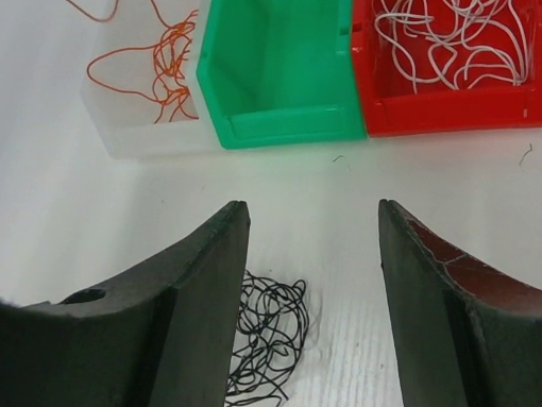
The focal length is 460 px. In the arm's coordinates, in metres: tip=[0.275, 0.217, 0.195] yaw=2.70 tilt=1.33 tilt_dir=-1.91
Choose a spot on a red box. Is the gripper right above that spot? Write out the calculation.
Red box: pixel (501, 104)
Spot straight below the gripper: (419, 288)
Offset right in the picture ≈ 0.069 m
Offset up in the picture ≈ 0.104 m
Picture right, in the arm's axes = (cos(yaw), sin(yaw)) = (cos(2.70), sin(2.70)) = (-0.904, 0.427)
Picture up, in the arm's axes = (-sin(yaw), cos(yaw)) = (-0.427, -0.904)
Move = offset right × picture right + offset up × picture up = 0.069 × (-0.904, 0.427) + 0.104 × (-0.427, -0.904) = (-0.107, -0.065) m
New position = tip + move = (0.275, 0.217) + (-0.107, -0.065) = (0.168, 0.152) m
Distance to move = √((-0.107)² + (-0.065)²) = 0.125 m
Lined up (within 0.02 m)? 0.125 ≥ 0.02, so no
